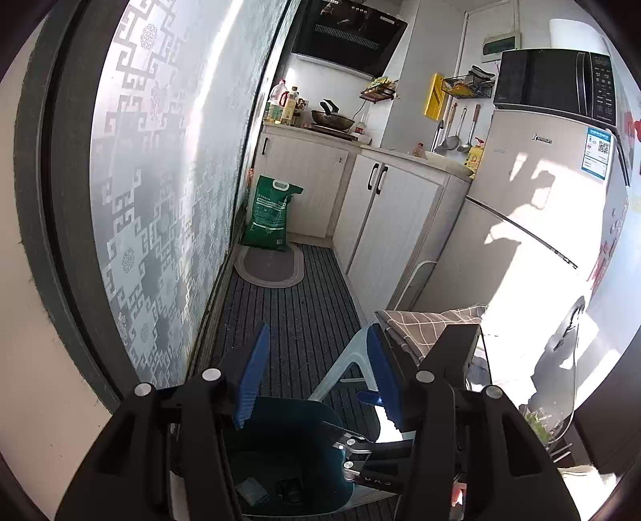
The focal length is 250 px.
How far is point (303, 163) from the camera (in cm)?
137.7
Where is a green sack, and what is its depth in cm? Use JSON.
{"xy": [265, 232], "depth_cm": 140.7}
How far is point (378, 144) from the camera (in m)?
1.402
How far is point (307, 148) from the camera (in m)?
1.332
